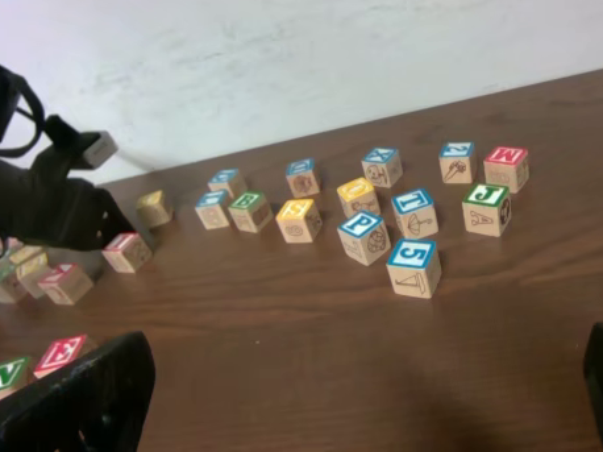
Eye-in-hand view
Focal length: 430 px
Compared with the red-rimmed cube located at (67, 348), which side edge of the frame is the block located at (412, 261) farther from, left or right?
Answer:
left
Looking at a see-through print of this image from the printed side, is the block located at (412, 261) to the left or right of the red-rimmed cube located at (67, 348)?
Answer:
right
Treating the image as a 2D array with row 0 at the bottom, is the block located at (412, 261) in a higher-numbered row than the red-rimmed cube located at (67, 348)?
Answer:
yes
